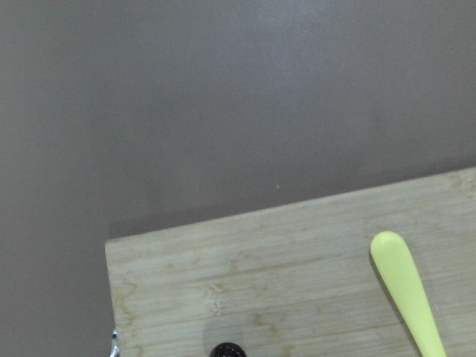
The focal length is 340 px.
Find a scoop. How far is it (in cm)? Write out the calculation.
Pixel: (390, 253)
Edge pixels: (395, 302), (424, 290)
Size in the image = √((424 − 395)² + (302 − 290)²) = 31 px
True size ≈ 1.9 cm
Distance = focal length × true size ÷ size in the image = 340 × 1.9 ÷ 31 = 20.8 cm
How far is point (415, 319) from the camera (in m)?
0.211
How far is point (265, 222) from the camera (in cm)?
23.7
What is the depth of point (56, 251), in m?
0.265
